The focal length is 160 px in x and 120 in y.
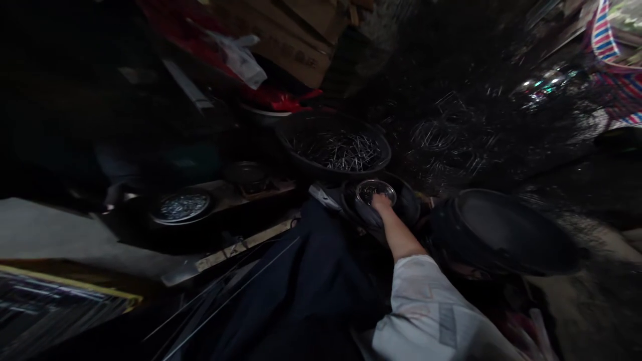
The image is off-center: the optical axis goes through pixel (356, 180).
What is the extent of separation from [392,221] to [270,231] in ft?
2.010

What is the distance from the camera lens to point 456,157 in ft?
3.596

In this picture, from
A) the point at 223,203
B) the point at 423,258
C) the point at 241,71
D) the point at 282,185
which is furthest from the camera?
the point at 282,185

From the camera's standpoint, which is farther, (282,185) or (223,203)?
(282,185)

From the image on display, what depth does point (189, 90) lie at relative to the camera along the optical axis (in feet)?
0.855

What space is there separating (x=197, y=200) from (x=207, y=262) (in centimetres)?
34.6

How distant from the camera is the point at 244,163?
730mm

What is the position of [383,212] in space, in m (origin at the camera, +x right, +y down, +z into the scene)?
(0.093, 0.145, 0.536)

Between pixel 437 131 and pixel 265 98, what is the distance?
1033 millimetres

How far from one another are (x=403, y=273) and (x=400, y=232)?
0.489ft

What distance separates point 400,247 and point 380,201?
233 mm

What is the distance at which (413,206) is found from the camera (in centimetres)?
78.5

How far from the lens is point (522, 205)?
68.2 centimetres

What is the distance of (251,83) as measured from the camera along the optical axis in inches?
19.45

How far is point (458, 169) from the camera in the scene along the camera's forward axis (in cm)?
104.3

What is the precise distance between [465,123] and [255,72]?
4.370ft

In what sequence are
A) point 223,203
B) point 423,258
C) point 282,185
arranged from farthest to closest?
point 282,185 > point 223,203 > point 423,258

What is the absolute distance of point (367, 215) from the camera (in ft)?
2.278

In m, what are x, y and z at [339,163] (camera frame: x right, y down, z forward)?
(-0.069, -0.092, 0.646)

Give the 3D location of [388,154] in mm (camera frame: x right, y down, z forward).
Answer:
(142, -147, 694)

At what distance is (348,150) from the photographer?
0.673 metres
